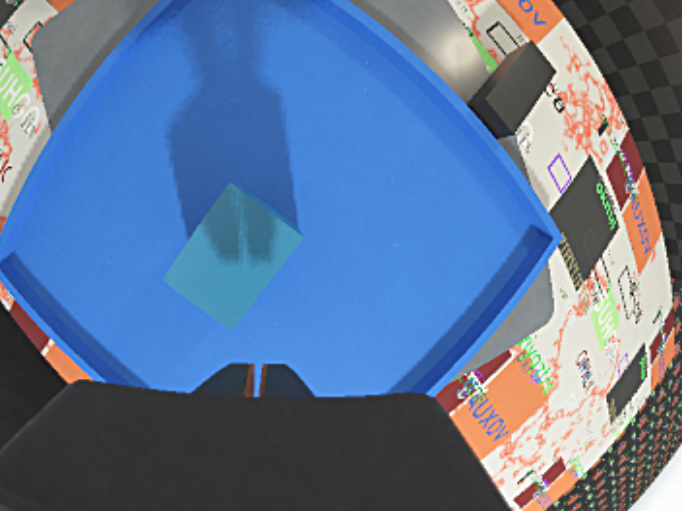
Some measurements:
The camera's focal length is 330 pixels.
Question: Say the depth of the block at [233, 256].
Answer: 13.8 cm

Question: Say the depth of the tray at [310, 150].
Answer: 18.8 cm

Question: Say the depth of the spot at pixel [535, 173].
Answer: 22.3 cm

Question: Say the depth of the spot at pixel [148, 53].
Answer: 15.9 cm

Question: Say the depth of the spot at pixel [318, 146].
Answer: 18.9 cm

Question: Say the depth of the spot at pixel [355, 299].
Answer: 20.7 cm

